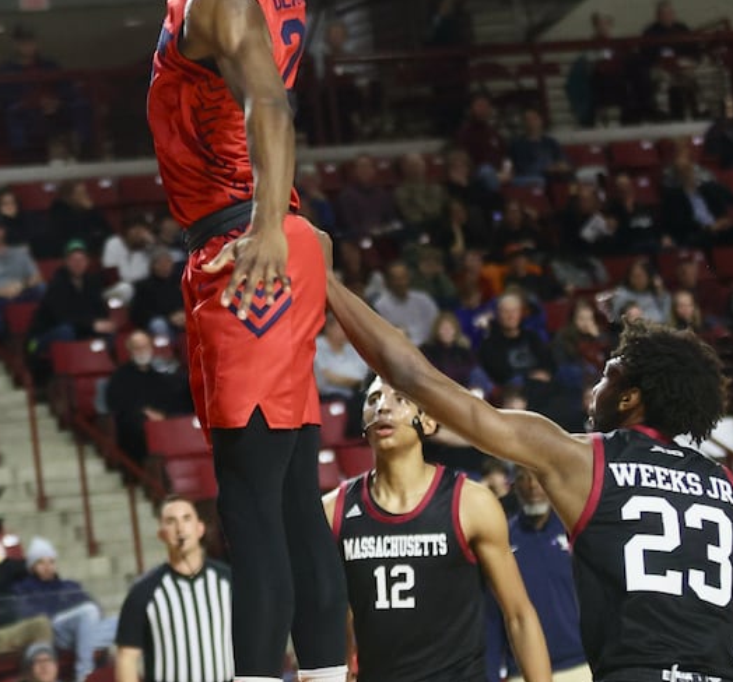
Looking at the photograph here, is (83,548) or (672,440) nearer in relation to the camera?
(672,440)

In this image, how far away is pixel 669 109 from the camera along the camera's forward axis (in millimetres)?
19359

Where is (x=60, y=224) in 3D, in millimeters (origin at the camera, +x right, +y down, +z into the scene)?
(-2090, -799, 15710)

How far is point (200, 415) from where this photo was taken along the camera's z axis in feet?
16.6

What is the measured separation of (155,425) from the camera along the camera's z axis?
541 inches

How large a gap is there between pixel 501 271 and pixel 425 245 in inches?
21.8

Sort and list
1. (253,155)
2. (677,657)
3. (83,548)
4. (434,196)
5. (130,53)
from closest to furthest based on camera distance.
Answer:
(253,155), (677,657), (83,548), (434,196), (130,53)

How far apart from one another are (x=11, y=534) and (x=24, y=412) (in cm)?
176

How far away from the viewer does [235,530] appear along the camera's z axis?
4870mm

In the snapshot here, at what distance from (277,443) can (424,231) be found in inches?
454

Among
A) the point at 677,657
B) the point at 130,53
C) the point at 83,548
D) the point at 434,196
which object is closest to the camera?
the point at 677,657

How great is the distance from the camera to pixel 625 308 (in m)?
15.1

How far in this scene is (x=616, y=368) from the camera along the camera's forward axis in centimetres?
555

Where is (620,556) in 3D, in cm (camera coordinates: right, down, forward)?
(59, 51, 542)

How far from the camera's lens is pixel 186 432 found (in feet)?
45.2

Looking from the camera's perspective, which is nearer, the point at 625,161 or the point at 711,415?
the point at 711,415

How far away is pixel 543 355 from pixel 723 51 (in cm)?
668

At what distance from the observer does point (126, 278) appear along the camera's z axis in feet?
49.8

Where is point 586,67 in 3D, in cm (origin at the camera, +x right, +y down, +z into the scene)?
(185, -229, 1919)

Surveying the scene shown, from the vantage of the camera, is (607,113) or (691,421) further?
(607,113)

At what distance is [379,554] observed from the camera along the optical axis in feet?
23.6

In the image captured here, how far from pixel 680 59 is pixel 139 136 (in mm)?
4775

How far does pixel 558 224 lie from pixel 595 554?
11476 millimetres
